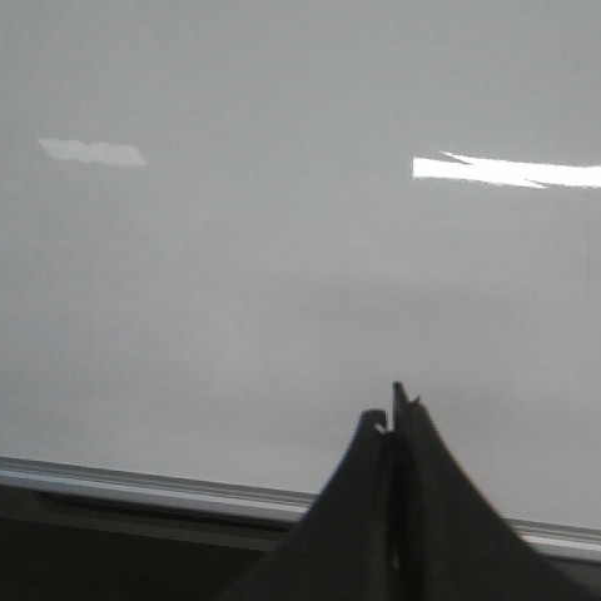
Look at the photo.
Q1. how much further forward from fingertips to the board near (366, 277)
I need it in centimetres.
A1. 23.2 cm.

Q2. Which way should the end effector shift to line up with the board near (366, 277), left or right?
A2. Left.

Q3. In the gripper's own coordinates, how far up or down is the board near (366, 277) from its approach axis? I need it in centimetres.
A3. Down: 4.8 cm.

